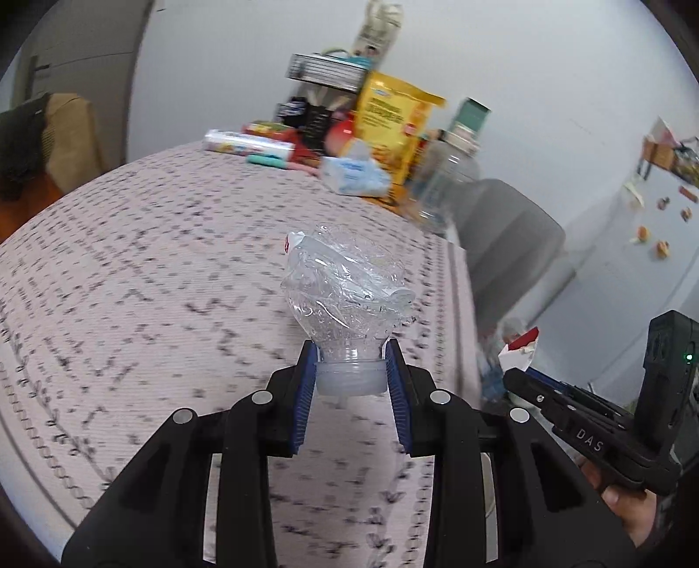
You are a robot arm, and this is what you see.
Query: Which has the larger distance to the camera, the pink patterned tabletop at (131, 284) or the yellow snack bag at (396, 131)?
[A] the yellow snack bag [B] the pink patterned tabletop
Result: [A] the yellow snack bag
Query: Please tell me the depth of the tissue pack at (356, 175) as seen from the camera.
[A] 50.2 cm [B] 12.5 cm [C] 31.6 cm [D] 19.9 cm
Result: [A] 50.2 cm
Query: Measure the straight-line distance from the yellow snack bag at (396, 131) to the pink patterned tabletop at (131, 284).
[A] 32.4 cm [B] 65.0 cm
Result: [B] 65.0 cm
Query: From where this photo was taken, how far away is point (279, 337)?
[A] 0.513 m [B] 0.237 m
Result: [B] 0.237 m
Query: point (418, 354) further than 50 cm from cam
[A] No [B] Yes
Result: [A] No
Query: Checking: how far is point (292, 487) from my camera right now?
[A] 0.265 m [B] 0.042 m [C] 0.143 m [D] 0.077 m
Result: [C] 0.143 m
